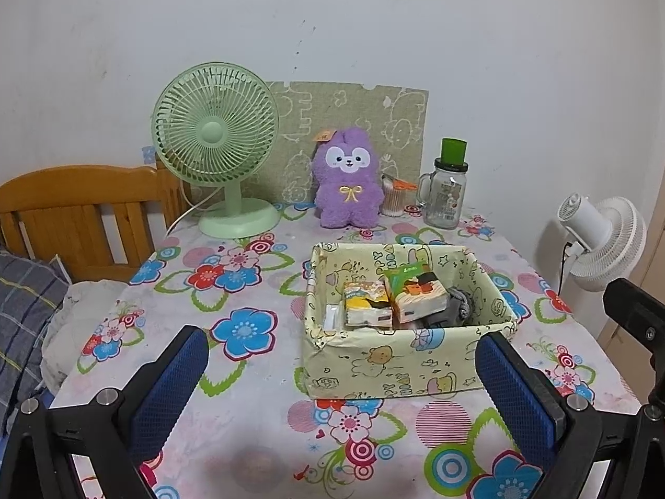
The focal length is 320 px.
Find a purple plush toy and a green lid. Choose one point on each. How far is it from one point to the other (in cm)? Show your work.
Purple plush toy: pixel (348, 180), depth ~ 62.4 cm
Green lid: pixel (454, 152), depth ~ 59.7 cm
Difference across the image ~ 21.7 cm
Depth difference = 62.4 - 59.7 = 2.7 cm
Distance = sqrt(difference across the image**2 + depth difference**2) = sqrt(21.7**2 + 2.7**2) = 21.9 cm
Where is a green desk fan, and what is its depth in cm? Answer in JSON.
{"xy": [219, 149], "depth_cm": 47.3}
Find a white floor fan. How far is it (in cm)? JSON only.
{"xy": [598, 238], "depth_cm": 65.0}
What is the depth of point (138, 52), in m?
0.552
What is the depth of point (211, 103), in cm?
44.1
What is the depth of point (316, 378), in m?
0.266
